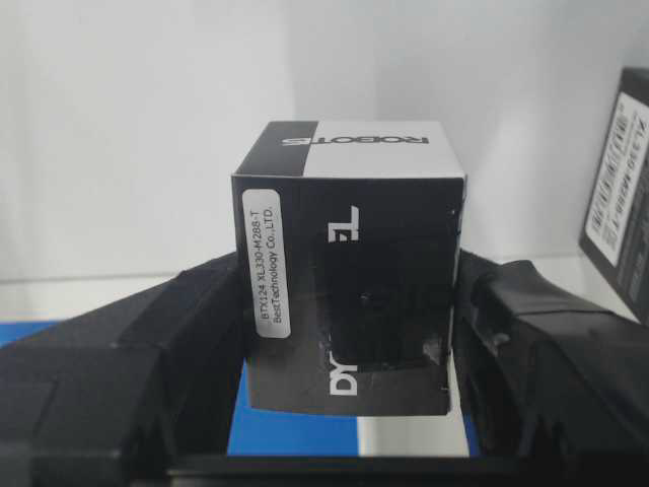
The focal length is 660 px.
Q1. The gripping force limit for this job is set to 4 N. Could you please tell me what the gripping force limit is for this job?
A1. The gripping force limit is 4 N.

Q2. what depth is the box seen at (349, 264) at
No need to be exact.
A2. 13 centimetres

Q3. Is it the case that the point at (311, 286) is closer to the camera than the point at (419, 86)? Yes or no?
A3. yes

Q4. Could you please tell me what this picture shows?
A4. A small black and white box with printed lettering sits between the dark fingers of a gripper, above a white and blue surface.

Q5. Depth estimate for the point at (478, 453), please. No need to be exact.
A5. 12 centimetres

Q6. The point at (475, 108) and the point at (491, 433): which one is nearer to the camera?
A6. the point at (491, 433)

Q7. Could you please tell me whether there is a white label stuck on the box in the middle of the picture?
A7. Yes, there is a white label on it.

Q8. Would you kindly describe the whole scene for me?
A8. A black and white box is in the middle of the view, with dark gripper fingers on either side of it. Behind and beneath it are plain white areas and a patch of blue. Part of another dark item with a white barcode label is visible at the right edge.

